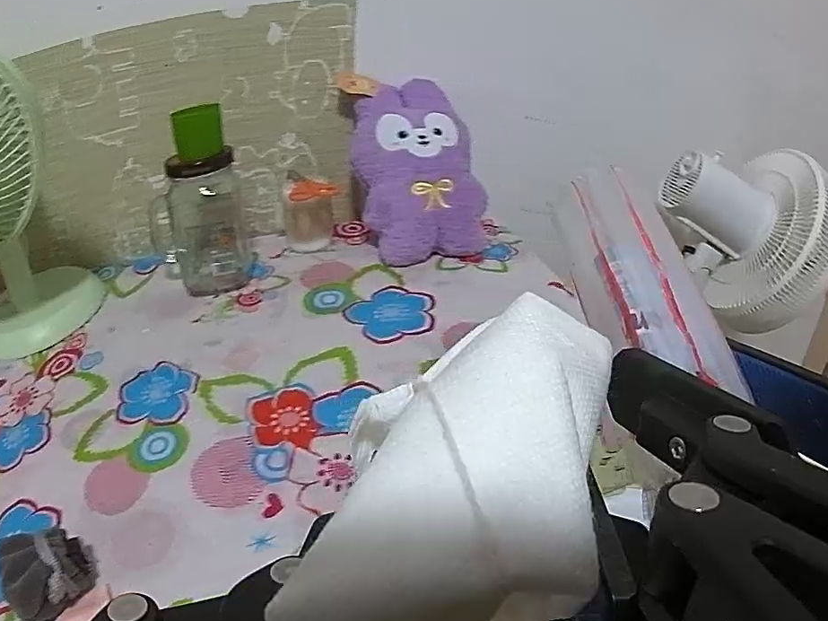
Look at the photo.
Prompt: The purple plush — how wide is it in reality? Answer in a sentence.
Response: That'd be about 4.6 inches.

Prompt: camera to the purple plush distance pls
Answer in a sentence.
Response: It's 22.1 inches away.

